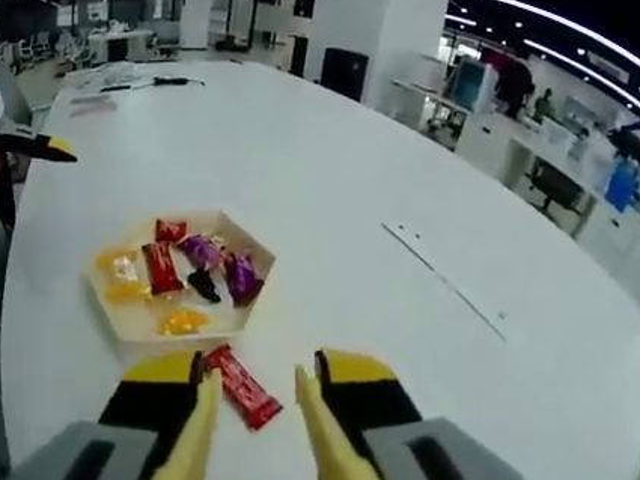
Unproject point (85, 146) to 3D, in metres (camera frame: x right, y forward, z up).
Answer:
(-0.509, 0.531, 0.201)

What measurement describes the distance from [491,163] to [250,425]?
236.6 centimetres

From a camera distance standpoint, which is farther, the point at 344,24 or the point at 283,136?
the point at 344,24

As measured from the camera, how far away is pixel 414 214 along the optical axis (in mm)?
596

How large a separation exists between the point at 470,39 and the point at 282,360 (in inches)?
272.07

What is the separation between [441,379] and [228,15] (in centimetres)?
691.7

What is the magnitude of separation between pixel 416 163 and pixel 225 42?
622.7 cm

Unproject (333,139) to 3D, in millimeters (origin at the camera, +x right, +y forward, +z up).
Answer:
(42, 827, 271)

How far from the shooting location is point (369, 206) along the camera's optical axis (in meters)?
0.58

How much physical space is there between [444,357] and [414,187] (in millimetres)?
440

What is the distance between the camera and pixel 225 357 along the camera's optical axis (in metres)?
0.27

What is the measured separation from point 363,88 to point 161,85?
7.058 ft

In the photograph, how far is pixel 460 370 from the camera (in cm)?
33.3

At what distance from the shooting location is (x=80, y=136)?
562 millimetres

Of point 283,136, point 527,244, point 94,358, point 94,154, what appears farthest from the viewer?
point 283,136

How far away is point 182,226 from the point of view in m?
0.38

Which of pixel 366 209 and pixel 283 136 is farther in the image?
pixel 283 136

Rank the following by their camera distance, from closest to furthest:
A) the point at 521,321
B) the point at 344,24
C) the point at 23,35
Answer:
the point at 521,321, the point at 344,24, the point at 23,35

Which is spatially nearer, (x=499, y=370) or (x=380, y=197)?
(x=499, y=370)

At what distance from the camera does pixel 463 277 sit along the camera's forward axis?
18.64 inches

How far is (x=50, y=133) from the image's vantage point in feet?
1.79

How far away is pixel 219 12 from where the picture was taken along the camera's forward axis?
4900mm

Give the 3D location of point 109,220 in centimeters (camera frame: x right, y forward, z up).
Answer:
(-30.3, 38.5, 2.4)
